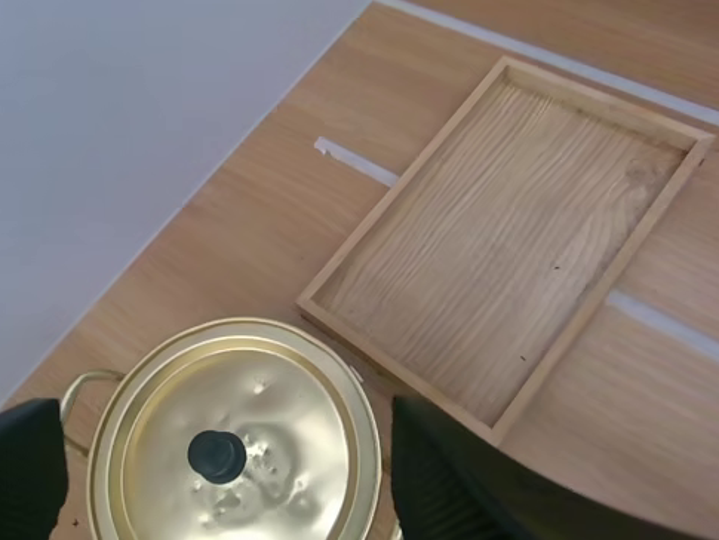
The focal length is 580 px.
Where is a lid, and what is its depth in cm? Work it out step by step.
Location: (277, 494)
Edges: (89, 476), (380, 476)
Apparent size = 380 − 89 = 291 px
Actual size ≈ 16.8 cm
Distance from the camera = focal length × actual size ÷ apparent size = 580 × 16.8 ÷ 291 = 33.5 cm
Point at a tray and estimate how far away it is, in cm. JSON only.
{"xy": [515, 241], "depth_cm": 40.4}
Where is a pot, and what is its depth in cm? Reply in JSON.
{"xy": [105, 494], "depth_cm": 32.9}
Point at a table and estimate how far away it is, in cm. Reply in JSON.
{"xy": [678, 368], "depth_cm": 35.3}
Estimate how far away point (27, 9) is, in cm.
30.6
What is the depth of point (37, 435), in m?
0.108
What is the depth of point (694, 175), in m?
0.402
